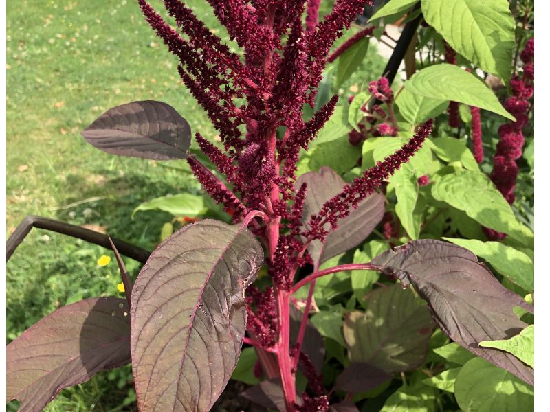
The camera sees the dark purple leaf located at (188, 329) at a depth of 27.6 inches.
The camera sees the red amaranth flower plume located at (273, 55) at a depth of 30.6 inches.
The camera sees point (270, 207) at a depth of 32.2 inches.
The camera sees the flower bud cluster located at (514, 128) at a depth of 42.1 inches.
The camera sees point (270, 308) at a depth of 33.8 inches.
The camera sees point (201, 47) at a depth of 30.3 inches.
